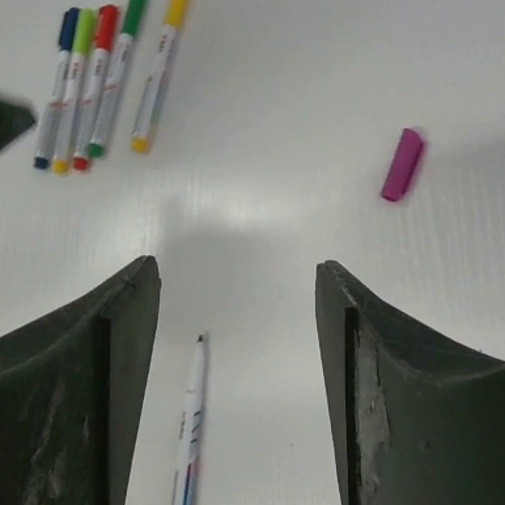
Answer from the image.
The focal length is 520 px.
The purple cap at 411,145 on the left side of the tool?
Nope
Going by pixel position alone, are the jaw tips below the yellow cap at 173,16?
Yep
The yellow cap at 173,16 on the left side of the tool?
Yep
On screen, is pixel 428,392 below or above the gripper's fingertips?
Below
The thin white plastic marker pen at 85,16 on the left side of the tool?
Yep
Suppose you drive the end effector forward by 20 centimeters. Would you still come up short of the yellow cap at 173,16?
Yep
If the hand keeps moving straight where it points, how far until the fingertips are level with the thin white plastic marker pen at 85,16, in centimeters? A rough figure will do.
31
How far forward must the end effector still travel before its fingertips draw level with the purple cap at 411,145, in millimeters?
130
